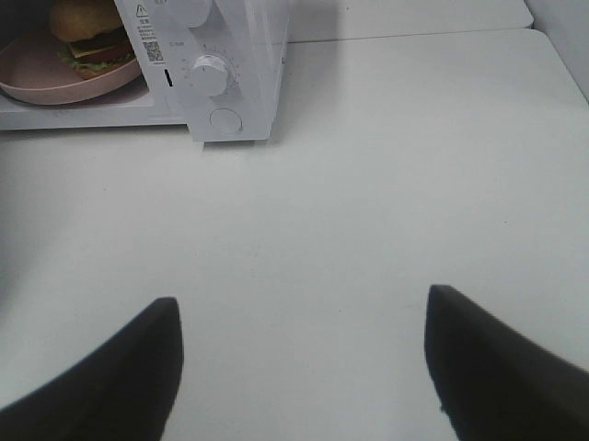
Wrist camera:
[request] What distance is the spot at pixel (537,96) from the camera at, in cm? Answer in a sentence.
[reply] Along the camera's viewing axis, the spot at pixel (537,96) is 55.2 cm out.
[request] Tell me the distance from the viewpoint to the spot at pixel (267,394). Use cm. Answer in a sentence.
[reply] The spot at pixel (267,394) appears at a camera distance of 35.0 cm.
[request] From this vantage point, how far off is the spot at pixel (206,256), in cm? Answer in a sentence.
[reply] In camera coordinates, the spot at pixel (206,256) has a depth of 44.0 cm.
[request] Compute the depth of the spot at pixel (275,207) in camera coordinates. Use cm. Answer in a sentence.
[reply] From the lens, the spot at pixel (275,207) is about 47.2 cm away.
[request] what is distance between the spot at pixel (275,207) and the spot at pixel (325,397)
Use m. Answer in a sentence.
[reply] A straight line from the spot at pixel (275,207) to the spot at pixel (325,397) would be 0.195 m long.
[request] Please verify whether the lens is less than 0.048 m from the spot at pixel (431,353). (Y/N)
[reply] N.
